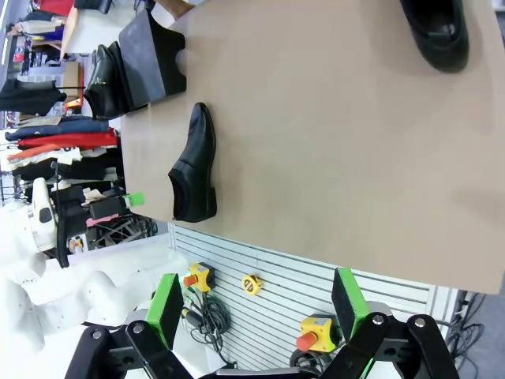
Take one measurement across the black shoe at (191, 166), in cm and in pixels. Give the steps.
Physical span ≈ 25.3 cm
Edge pixels: (191, 112), (193, 222)
Span in pixels = √((193 − 191)² + (222 − 112)²) = 110 px
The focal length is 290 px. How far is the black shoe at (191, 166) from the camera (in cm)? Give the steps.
Distance from the camera = focal length × physical span / span in pixels = 290 × 25.3 / 110 = 66.7 cm
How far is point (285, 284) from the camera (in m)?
0.74
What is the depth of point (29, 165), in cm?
140.7
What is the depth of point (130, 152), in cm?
101.7
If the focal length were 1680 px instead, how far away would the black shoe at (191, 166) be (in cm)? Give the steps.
Distance from the camera = focal length × physical span / span in pixels = 1680 × 25.3 / 110 = 386.4 cm
